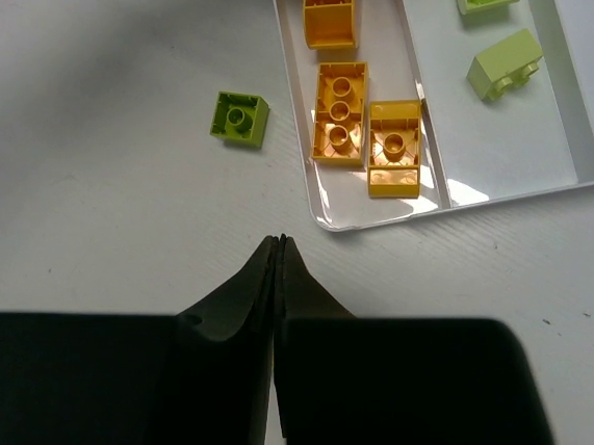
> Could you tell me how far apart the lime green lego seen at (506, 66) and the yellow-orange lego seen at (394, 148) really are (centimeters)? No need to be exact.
8 centimeters
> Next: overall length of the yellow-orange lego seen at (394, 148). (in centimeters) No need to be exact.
6 centimeters
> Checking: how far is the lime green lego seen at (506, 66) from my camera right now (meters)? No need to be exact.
0.23 meters
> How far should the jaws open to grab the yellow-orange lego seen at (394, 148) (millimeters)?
32 millimeters
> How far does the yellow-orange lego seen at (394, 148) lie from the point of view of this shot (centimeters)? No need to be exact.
26 centimeters
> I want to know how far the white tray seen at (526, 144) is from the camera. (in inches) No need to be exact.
10 inches
